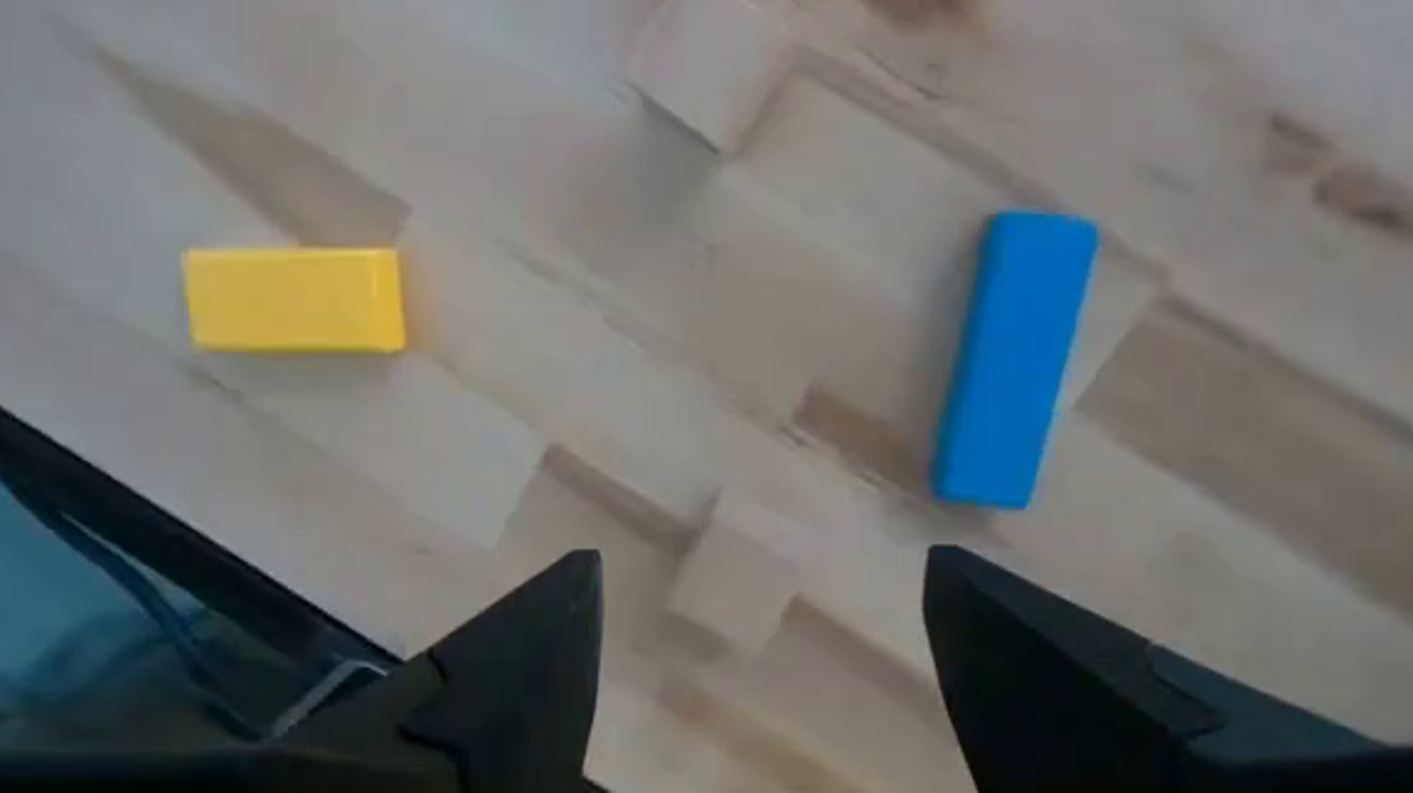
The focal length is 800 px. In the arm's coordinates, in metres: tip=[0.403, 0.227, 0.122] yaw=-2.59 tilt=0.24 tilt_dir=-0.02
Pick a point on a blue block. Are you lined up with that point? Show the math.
Blue block: at (1040, 245)
Going straight down, the gripper lands at: (818, 408)
Error right in the image ≈ 0.054 m
Error up in the image ≈ 0.046 m
Image right, in the arm's axes = (cos(yaw), sin(yaw)) = (cos(-2.59), sin(-2.59)) = (-0.852, -0.524)
Image up, in the arm's axes = (-sin(yaw), cos(yaw)) = (0.524, -0.852)
Move = error right · image right + error up · image up = 0.054 · (-0.852, -0.524) + 0.046 · (0.524, -0.852) = (-0.022, -0.067) m
Goal = tip + move = (0.403, 0.227) + (-0.022, -0.067) = (0.381, 0.160) m
Length of the move = √((-0.022)² + (-0.067)²) = 0.071 m
Lined up (within 0.02 m)? 0.071 ≥ 0.02, so no
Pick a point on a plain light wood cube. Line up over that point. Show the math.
Plain light wood cube: at (749, 560)
Going straight down, the gripper lands at: (818, 408)
Error right in the image ≈ -0.019 m
Error up in the image ≈ -0.047 m
Image right, in the arm's axes = (cos(yaw), sin(yaw)) = (cos(-2.59), sin(-2.59)) = (-0.852, -0.524)
Image up, in the arm's axes = (-sin(yaw), cos(yaw)) = (0.524, -0.852)
Move = error right · image right + error up · image up = -0.019 · (-0.852, -0.524) + (-0.047) · (0.524, -0.852) = (-0.008, 0.050) m
Goal = tip + move = (0.403, 0.227) + (-0.008, 0.050) = (0.395, 0.277) m
Length of the move = √((-0.008)² + 0.050²) = 0.051 m
Lined up before moving (within 0.02 m)? 0.051 ≥ 0.02, so no
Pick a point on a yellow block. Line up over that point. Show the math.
Yellow block: at (279, 301)
Going straight down, the gripper lands at: (818, 408)
Error right in the image ≈ -0.156 m
Error up in the image ≈ 0.029 m
Image right, in the arm's axes = (cos(yaw), sin(yaw)) = (cos(-2.59), sin(-2.59)) = (-0.852, -0.524)
Image up, in the arm's axes = (-sin(yaw), cos(yaw)) = (0.524, -0.852)
Move = error right · image right + error up · image up = -0.156 · (-0.852, -0.524) + 0.029 · (0.524, -0.852) = (0.148, 0.057) m
Goal = tip + move = (0.403, 0.227) + (0.148, 0.057) = (0.551, 0.284) m
Length of the move = √(0.148² + 0.057²) = 0.159 m
Lined up before moving (within 0.02 m)? 0.159 ≥ 0.02, so no
